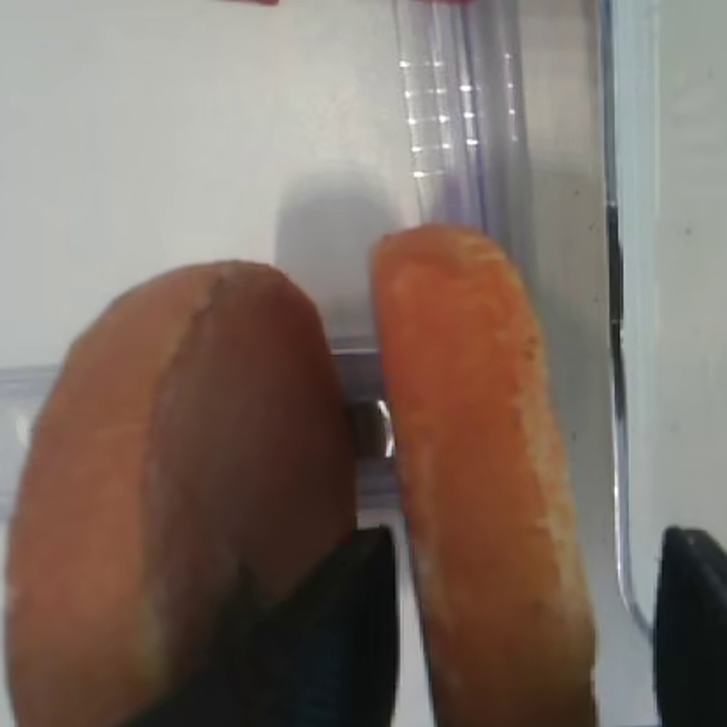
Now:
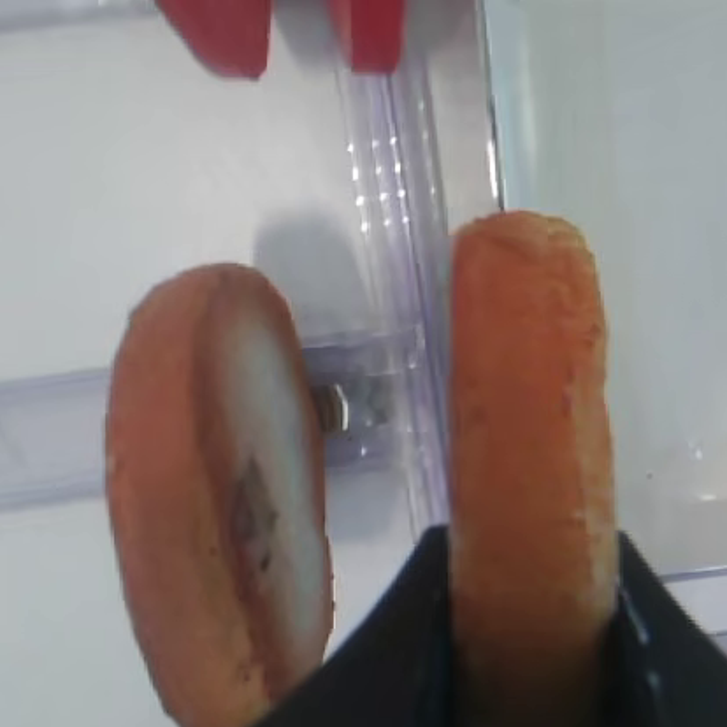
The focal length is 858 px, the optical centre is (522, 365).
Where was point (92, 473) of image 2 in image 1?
hidden
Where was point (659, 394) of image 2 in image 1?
out of view
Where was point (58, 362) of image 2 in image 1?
[32, 354]
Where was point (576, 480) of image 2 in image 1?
moved
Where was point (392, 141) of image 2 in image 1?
[464, 87]
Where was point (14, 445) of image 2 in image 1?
out of view
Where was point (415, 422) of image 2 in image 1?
hidden
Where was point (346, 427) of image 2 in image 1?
[386, 453]
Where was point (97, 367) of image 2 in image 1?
hidden
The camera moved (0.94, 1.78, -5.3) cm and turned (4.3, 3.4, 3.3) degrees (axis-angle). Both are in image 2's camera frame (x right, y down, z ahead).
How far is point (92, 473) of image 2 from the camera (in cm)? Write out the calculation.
In image 1: hidden, so can't triangulate
Depth ≈ 23.5 cm
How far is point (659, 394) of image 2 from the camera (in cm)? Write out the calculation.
In image 1: out of view, so can't triangulate
Depth ≈ 24.1 cm
